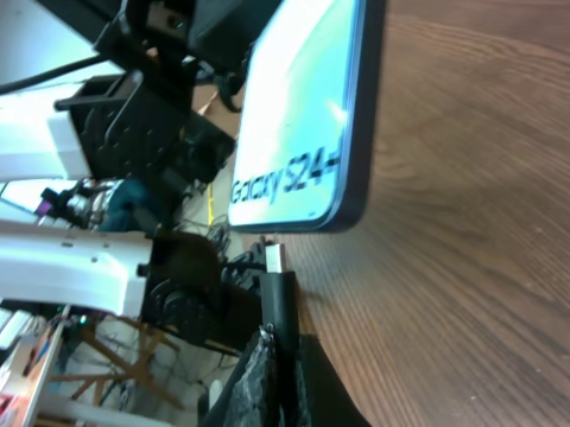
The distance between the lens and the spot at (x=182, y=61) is 24 cm.
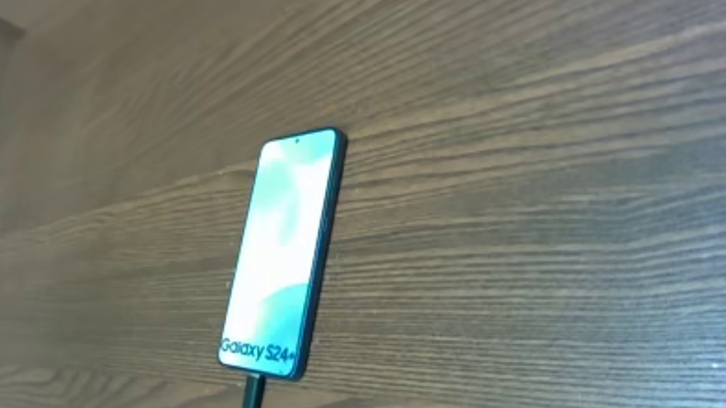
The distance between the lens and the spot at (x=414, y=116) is 35 cm.
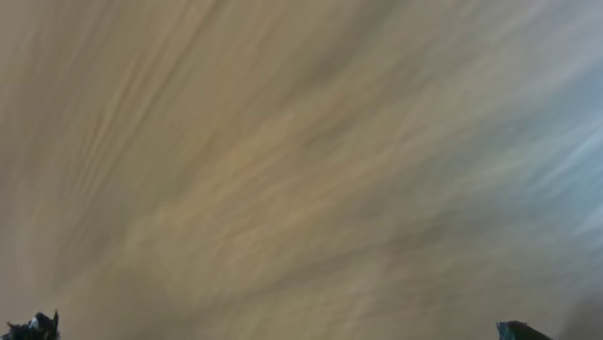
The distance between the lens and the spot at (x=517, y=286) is 14 cm.
